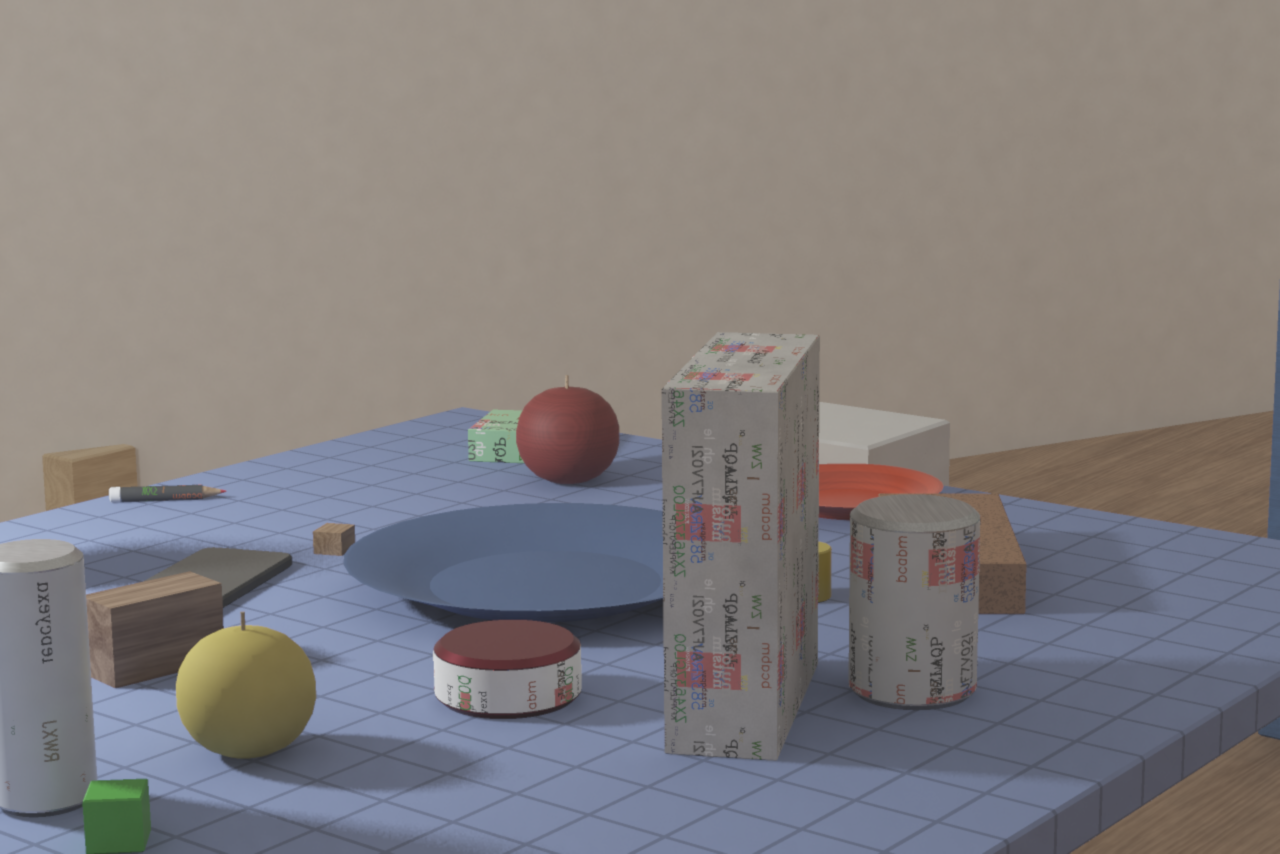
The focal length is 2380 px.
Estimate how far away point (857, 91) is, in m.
4.672
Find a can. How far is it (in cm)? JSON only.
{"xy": [44, 679], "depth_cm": 119.1}
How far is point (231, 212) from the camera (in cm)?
408.4
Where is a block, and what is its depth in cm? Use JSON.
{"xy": [150, 626], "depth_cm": 141.6}
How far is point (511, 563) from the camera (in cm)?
164.8
